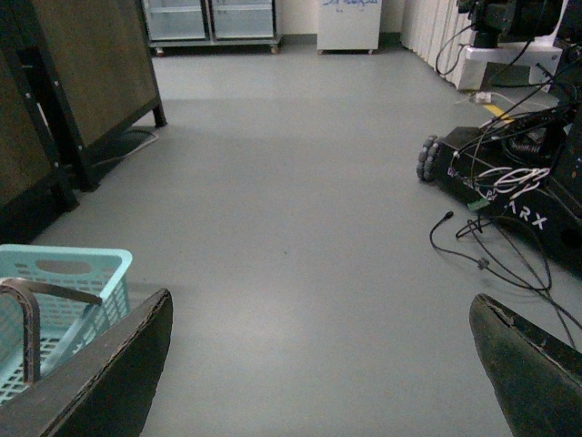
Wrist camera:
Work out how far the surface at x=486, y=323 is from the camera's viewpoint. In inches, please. ~4 inches
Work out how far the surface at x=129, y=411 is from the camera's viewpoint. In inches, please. ~3 inches
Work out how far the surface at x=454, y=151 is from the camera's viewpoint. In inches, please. ~42 inches
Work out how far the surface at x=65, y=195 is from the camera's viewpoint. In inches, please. ~45 inches
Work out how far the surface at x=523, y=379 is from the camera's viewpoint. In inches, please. ~3 inches
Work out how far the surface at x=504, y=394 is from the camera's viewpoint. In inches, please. ~3 inches
